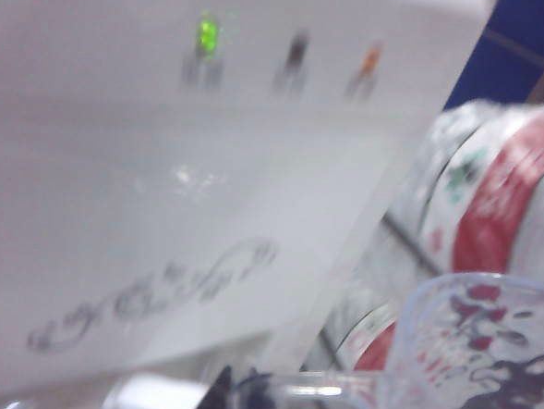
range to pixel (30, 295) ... 12.4 cm
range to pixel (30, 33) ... 8.4 cm
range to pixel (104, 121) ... 10.0 cm
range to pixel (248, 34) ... 10.0 cm
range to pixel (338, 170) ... 14.0 cm
